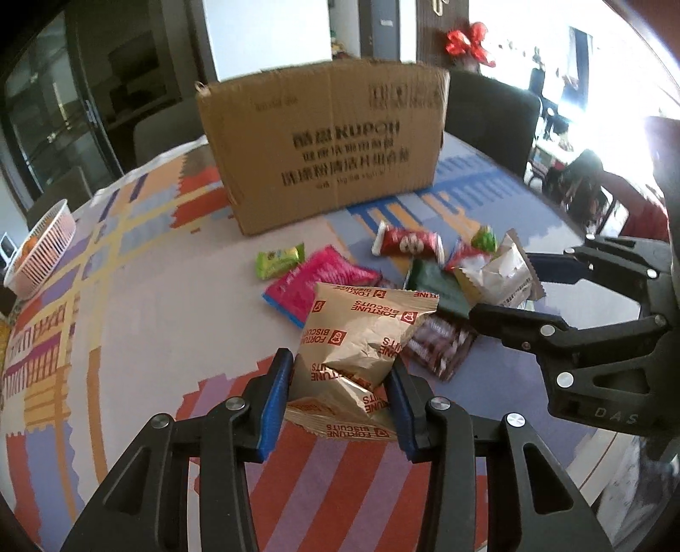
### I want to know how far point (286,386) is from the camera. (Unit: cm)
10.3

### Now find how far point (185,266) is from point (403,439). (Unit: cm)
25.1

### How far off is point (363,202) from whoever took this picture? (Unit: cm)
27.5

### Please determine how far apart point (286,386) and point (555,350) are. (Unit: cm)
11.3

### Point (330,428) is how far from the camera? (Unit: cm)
10.2

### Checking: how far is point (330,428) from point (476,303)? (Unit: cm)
9.7

